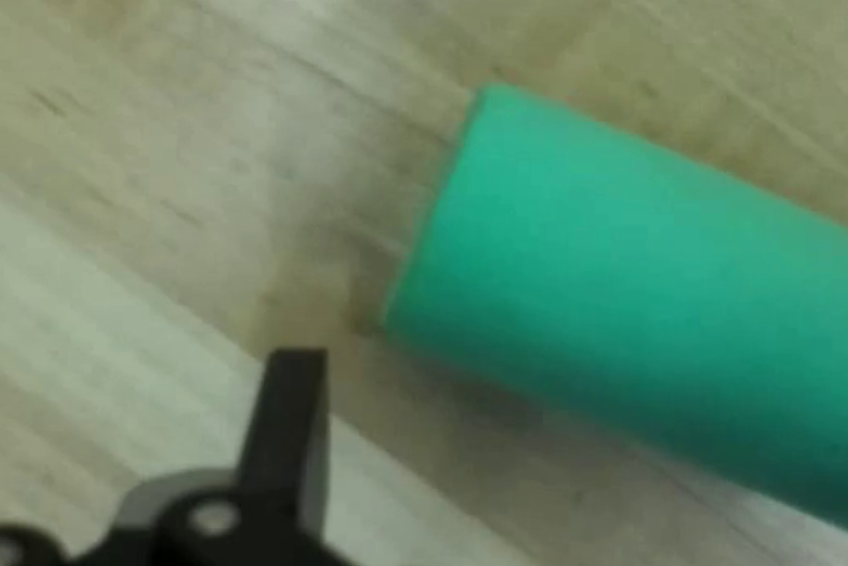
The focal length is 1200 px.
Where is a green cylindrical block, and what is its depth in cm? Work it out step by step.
Location: (624, 284)
Edge pixels: (662, 447), (767, 192)
Size in the image = sqrt((767 - 662)^2 + (447 - 192)^2) = 276 px
Physical size: about 3.5 cm
Depth = focal length * physical size / size in the image = 1200 * 3.5 / 276 = 15.2 cm
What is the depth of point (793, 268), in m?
0.148
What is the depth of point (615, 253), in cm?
14.6
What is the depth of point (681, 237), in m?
0.147
